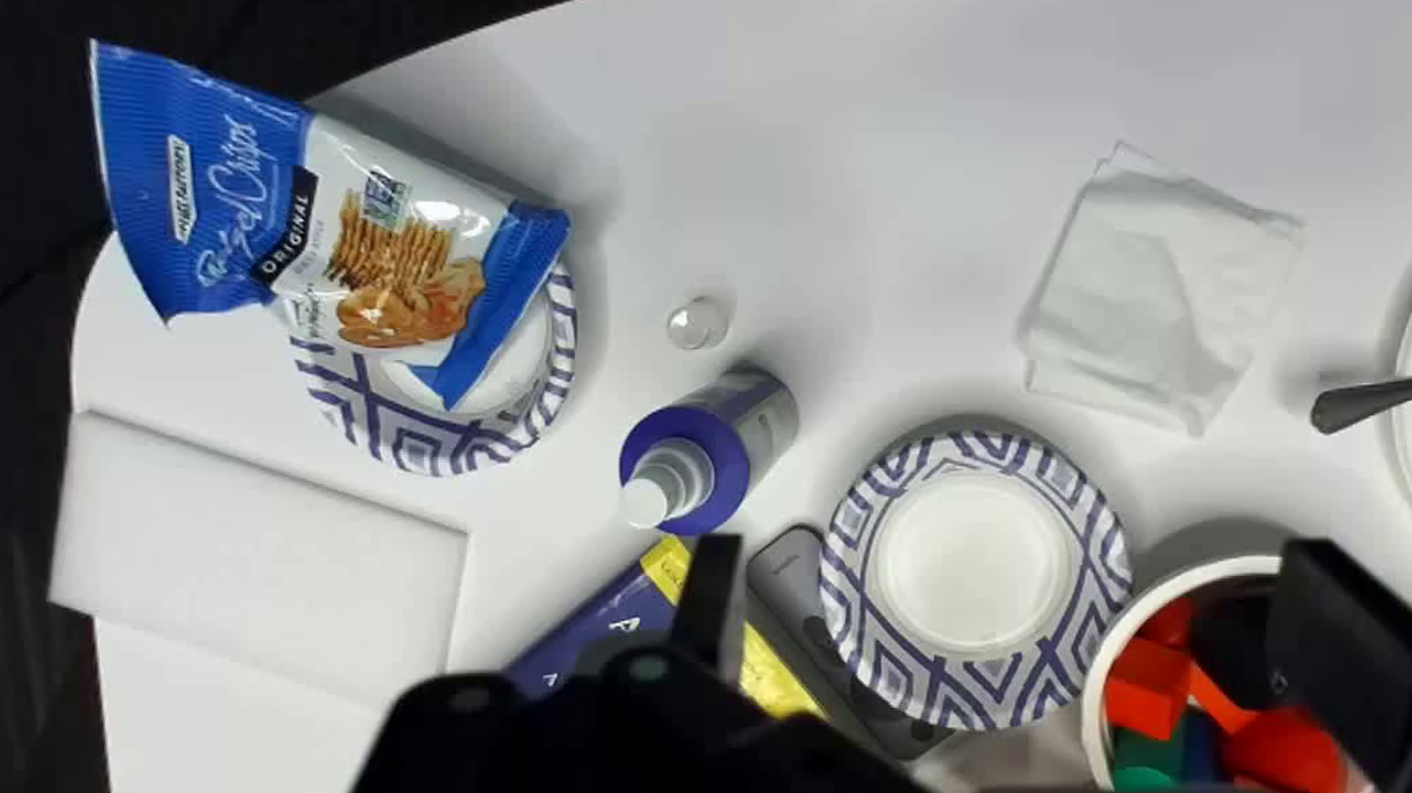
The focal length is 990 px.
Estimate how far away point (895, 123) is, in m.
0.479
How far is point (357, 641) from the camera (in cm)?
57.7
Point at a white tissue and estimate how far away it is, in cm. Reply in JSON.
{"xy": [1152, 306], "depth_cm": 48.0}
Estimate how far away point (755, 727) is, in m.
0.097
